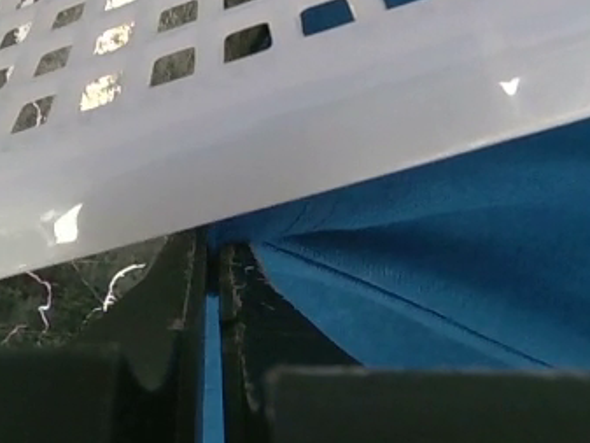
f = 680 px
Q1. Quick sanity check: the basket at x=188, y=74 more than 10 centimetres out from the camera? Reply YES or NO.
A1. NO

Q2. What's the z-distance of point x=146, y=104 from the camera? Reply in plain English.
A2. About 8 centimetres.

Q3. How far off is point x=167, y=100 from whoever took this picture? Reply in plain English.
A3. Roughly 8 centimetres from the viewpoint.

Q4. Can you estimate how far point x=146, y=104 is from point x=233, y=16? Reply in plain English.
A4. ~2 centimetres

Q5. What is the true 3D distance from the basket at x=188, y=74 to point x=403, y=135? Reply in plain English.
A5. Roughly 3 centimetres.

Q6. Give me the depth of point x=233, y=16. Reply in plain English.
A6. 9 centimetres.

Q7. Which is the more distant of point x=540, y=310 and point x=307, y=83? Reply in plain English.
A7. Point x=540, y=310 is the more distant one.

